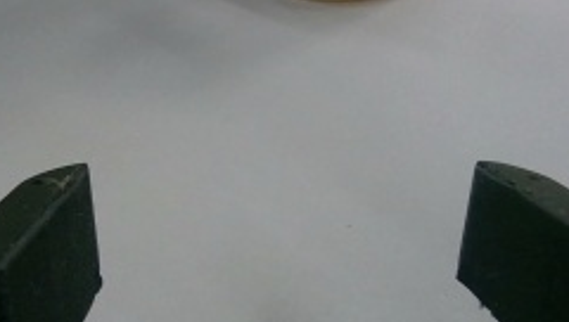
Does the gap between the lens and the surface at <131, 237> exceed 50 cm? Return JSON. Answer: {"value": false}
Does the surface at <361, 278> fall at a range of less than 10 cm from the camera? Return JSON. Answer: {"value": false}
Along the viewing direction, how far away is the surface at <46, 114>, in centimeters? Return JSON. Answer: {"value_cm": 25.5}
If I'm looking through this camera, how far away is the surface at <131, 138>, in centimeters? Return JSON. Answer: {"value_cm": 23.6}
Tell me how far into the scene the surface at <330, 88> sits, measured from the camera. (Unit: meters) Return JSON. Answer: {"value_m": 0.248}
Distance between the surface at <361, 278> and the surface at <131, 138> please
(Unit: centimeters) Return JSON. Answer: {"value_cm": 12.6}
